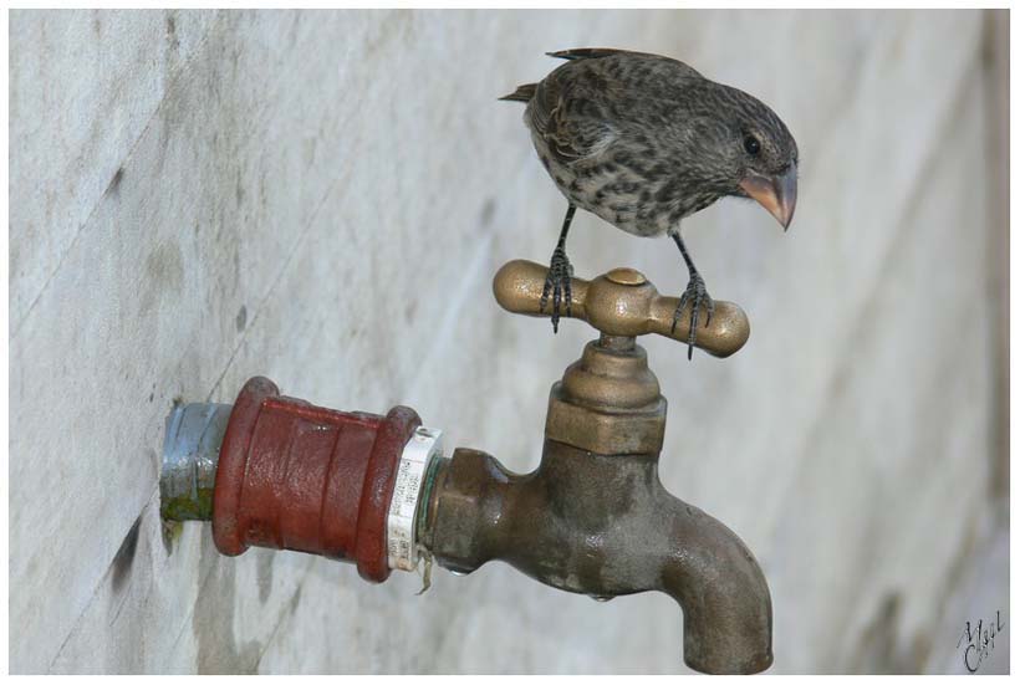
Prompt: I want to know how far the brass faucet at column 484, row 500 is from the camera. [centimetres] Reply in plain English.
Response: Along the camera's viewing axis, the brass faucet at column 484, row 500 is 51.5 cm out.

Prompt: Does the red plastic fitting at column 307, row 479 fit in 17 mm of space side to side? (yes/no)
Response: No.

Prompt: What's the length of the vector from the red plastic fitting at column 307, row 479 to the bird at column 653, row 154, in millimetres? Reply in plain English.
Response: The estimated distance from the bird at column 653, row 154 to the red plastic fitting at column 307, row 479 is 136 mm.

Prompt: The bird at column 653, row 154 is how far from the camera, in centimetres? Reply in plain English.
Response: The bird at column 653, row 154 lies at roughly 57.5 cm from the camera.

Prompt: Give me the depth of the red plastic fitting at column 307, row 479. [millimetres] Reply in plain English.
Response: In this image, the depth of the red plastic fitting at column 307, row 479 is roughly 507 mm.

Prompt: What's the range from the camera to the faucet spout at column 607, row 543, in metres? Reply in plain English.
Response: Seen from the camera, the faucet spout at column 607, row 543 lies at a depth of 0.509 m.

